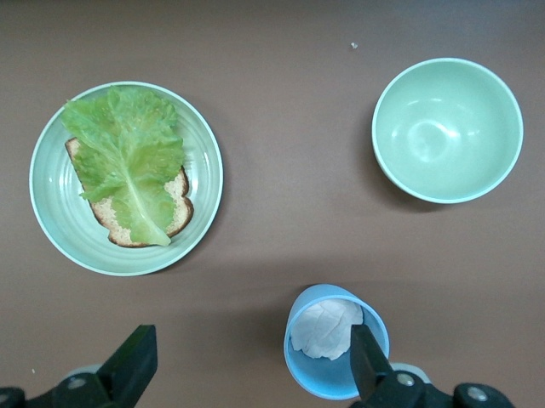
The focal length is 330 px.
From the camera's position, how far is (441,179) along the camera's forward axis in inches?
13.26

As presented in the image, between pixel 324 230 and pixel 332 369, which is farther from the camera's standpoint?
pixel 324 230

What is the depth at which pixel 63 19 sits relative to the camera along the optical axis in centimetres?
37.2

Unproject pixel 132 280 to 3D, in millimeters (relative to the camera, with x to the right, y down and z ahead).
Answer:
(-155, 79, 358)

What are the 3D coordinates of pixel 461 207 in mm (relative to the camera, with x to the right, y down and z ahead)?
(200, 0, 351)

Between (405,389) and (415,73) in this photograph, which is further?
(415,73)

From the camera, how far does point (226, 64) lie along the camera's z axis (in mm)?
365

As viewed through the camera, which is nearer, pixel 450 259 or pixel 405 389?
pixel 405 389

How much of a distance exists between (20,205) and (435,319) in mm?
470

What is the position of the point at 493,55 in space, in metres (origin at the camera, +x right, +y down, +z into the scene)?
(0.238, -0.166, 0.357)

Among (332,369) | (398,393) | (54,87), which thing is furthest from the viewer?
(54,87)

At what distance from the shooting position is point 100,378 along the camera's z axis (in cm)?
11.1

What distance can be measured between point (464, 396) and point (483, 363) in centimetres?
31.8

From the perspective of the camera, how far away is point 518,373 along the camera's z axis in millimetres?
342

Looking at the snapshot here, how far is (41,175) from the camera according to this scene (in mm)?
342

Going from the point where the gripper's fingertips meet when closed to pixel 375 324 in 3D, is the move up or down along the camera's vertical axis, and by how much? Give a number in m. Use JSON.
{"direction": "down", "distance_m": 0.032}

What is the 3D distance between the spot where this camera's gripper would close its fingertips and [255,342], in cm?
20.5

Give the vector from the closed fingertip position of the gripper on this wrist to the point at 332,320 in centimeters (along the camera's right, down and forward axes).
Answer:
(6.3, 4.2, 13.9)

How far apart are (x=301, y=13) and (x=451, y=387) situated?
436mm

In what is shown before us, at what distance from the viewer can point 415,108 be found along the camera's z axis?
1.109 feet

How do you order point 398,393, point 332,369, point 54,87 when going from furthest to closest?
point 54,87, point 332,369, point 398,393

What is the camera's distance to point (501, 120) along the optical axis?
0.311 metres

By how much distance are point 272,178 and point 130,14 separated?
247 mm

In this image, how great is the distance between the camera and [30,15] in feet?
1.226

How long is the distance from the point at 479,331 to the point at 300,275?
7.80 inches

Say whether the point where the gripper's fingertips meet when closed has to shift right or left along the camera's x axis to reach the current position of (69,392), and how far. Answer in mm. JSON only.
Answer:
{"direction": "left", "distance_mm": 52}

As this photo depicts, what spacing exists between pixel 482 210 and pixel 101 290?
42.0 centimetres
